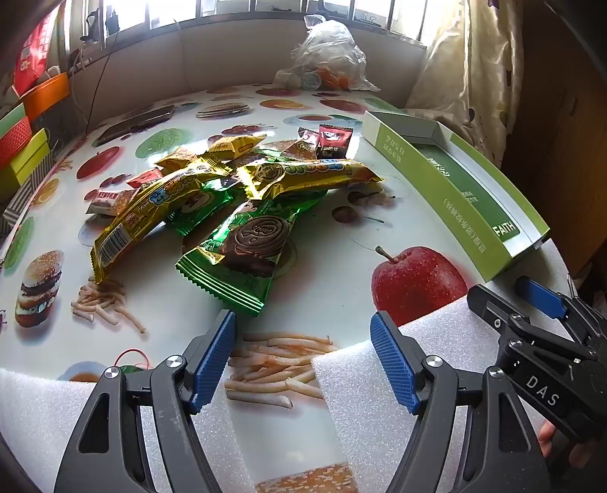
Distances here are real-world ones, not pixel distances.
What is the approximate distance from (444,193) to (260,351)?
0.654 feet

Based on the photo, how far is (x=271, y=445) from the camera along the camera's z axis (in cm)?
8.3

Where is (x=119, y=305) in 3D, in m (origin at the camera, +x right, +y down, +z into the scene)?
(-0.123, 0.034, 0.119)

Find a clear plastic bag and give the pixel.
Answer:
(326, 57)

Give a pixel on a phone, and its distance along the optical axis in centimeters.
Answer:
(133, 123), 29.8 centimeters

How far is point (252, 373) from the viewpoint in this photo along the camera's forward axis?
0.352 ft

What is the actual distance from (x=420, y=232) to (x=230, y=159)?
177mm

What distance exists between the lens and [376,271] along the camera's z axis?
5.95 inches

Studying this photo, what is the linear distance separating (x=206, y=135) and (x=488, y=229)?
0.331 metres

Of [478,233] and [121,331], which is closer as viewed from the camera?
[121,331]

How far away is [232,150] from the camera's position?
0.187 meters

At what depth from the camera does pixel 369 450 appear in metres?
0.081

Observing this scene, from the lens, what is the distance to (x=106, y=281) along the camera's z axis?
12.6cm

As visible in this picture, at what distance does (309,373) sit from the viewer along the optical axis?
109 millimetres

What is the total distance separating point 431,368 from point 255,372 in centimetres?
8.4

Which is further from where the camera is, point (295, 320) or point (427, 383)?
point (295, 320)

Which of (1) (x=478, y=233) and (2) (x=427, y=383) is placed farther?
(1) (x=478, y=233)

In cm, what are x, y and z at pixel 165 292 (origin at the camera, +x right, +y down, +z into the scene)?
(-8.6, 2.4, 12.9)

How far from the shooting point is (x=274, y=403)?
9.8 cm
